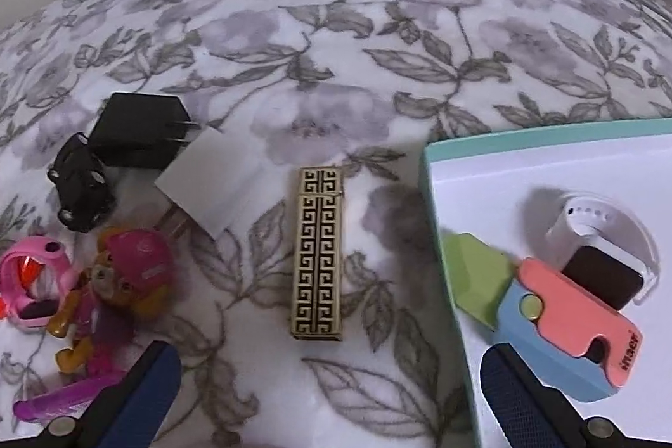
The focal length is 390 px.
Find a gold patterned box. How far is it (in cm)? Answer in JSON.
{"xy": [319, 253], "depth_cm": 16.6}
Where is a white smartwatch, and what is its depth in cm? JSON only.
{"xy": [603, 247], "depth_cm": 13.0}
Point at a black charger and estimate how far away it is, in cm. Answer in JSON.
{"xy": [140, 133], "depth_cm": 19.5}
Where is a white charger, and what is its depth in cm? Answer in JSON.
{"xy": [213, 190], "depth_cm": 17.5}
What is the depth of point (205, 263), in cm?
18.6
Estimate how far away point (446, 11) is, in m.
0.25
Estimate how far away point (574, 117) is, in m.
0.20
